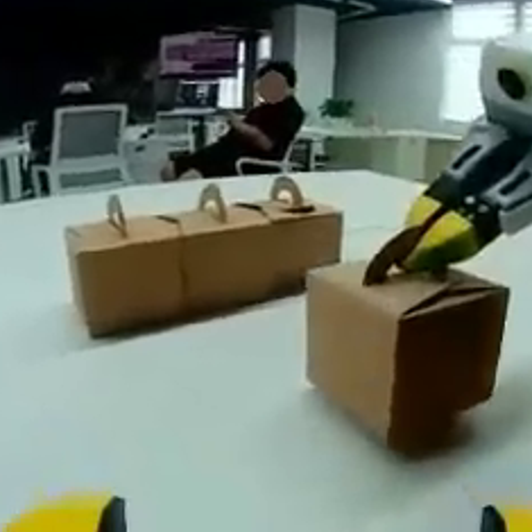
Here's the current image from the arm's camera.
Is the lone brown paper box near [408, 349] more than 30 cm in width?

no

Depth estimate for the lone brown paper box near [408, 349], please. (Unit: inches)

9.9

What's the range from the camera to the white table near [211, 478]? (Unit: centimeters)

25.5

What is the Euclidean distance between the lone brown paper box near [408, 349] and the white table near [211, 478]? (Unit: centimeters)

13.2

